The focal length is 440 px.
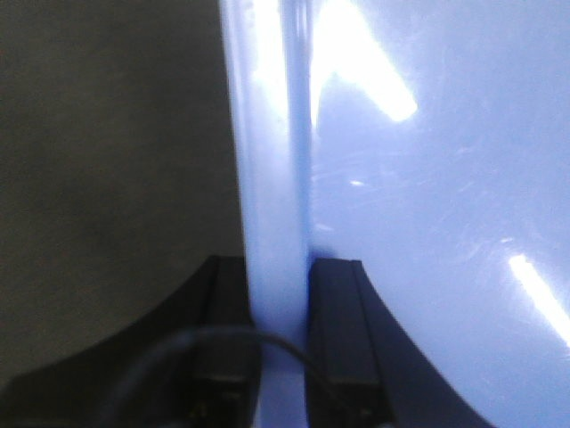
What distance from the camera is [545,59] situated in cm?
13.7

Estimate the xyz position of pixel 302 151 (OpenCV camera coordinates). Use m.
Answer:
(0.009, -0.014, 0.140)

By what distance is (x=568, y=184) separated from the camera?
0.445 ft

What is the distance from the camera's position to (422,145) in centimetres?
14.2

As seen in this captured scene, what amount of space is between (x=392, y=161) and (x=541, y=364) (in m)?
0.094

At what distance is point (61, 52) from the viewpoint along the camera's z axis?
11.80 inches

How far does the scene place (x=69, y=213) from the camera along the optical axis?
0.973 feet

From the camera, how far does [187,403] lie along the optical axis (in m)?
0.075

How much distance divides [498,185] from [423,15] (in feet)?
0.193

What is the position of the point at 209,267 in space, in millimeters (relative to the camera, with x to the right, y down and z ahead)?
(-15, 17, 104)

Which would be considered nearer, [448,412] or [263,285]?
[448,412]

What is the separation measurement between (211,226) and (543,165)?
8.17 inches

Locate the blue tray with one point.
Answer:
(427,179)

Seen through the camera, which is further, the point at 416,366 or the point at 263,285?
the point at 263,285

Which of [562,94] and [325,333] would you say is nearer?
[325,333]

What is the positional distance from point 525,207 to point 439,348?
0.057 metres

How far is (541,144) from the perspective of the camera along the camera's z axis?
0.141m

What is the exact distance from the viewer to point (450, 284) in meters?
0.151

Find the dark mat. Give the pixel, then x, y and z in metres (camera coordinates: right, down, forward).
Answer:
[107,179], at (-0.112, -0.010, 0.299)
